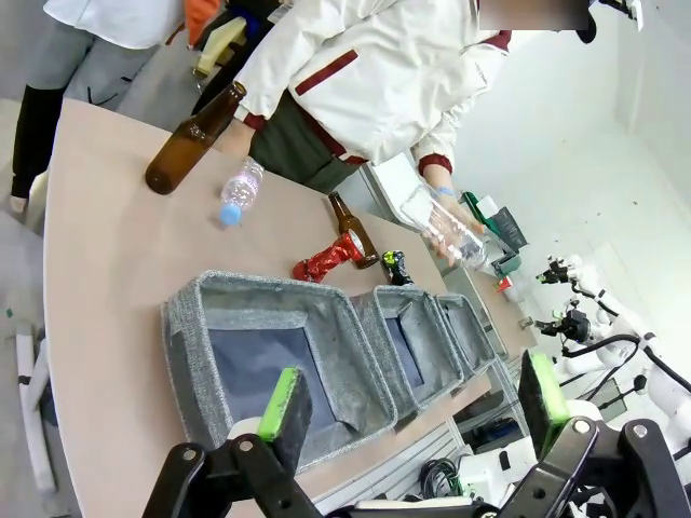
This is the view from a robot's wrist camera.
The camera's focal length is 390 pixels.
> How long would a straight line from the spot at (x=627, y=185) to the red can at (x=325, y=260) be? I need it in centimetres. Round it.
287 centimetres.
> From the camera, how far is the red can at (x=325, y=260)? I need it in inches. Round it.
25 inches.
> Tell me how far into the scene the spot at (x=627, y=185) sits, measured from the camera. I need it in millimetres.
2399 millimetres.
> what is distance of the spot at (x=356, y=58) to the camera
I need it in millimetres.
711 millimetres.
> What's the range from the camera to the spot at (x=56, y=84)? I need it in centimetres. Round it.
71 centimetres.
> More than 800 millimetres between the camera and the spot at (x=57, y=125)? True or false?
False.
